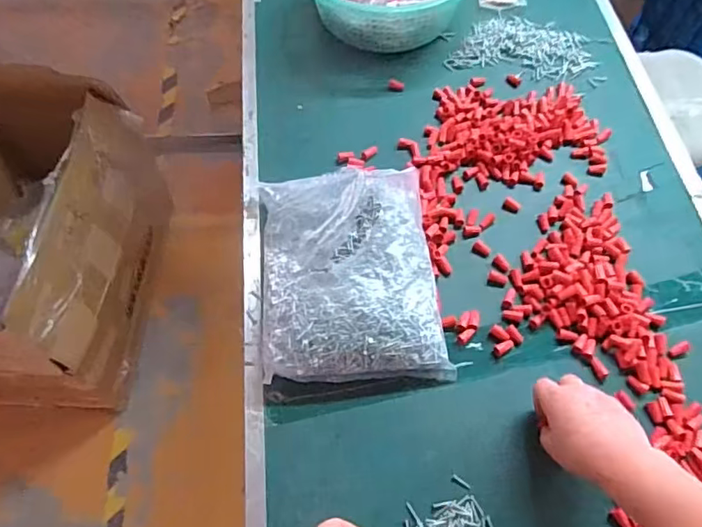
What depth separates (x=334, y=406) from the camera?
0.576 metres

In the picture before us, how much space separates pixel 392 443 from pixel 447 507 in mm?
82

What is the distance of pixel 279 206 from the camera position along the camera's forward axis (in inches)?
25.95

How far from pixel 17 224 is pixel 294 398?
1157mm

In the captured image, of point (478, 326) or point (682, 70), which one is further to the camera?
point (682, 70)

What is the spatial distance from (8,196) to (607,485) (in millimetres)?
1494

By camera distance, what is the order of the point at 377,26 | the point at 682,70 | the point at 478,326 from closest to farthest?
the point at 478,326 < the point at 377,26 < the point at 682,70

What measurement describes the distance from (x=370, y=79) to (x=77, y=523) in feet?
3.745

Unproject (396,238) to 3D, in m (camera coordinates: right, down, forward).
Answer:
(0.052, -0.029, 0.614)

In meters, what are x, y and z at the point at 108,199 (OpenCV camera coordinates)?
(-0.521, -0.138, 1.155)

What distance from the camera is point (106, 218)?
1141 mm

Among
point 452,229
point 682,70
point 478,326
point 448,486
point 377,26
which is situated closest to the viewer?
point 448,486

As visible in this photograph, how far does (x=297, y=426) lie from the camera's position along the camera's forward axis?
561 millimetres

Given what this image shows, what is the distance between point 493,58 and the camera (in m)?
0.834

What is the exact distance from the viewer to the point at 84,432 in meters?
1.252

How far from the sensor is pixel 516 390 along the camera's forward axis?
58.3 centimetres

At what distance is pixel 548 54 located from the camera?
32.91 inches

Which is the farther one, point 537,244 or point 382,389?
point 537,244

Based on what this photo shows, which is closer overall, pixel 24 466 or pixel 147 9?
pixel 24 466

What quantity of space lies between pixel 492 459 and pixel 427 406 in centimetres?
8.4

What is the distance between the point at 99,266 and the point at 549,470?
944 millimetres

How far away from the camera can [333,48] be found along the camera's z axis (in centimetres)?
85.6

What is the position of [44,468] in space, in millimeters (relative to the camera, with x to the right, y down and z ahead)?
(-716, 480, 1236)
